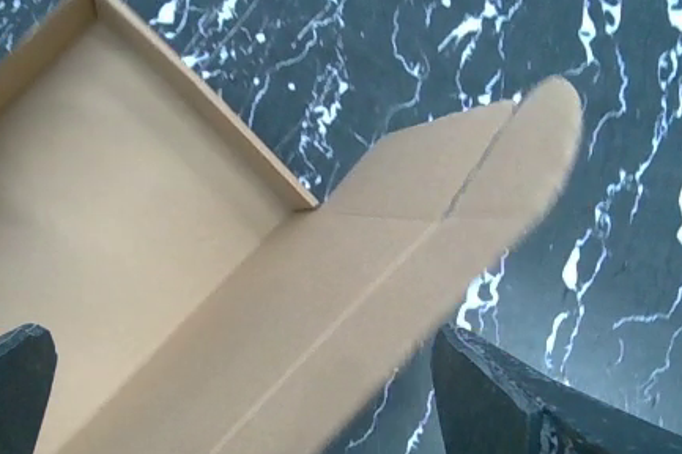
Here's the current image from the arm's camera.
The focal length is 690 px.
Input: how far is the cardboard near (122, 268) off the gripper centerline, left or right? Tell me briefly.
Output: Just about 3.5 inches to the left.
Input: The cardboard — how far ahead of the fingertips along the approach axis? Answer in a sentence.
Output: The cardboard is 7.9 inches ahead.
